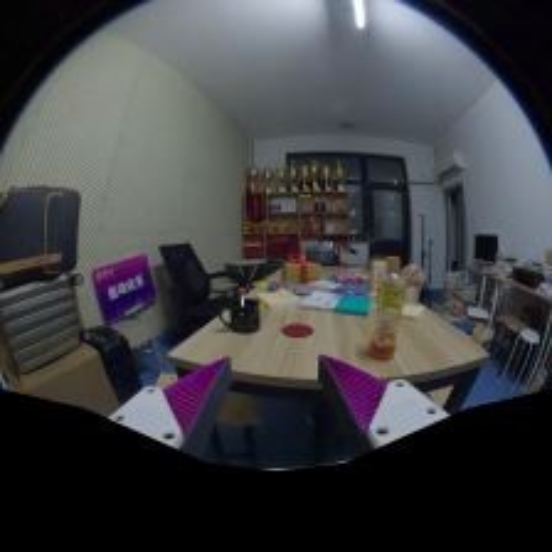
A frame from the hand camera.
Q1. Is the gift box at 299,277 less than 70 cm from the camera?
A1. no

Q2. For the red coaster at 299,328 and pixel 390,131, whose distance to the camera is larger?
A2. pixel 390,131

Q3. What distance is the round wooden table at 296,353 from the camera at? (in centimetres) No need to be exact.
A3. 47 cm

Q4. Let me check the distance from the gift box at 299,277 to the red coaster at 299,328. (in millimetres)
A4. 581 mm

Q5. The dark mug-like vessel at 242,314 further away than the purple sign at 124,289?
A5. no

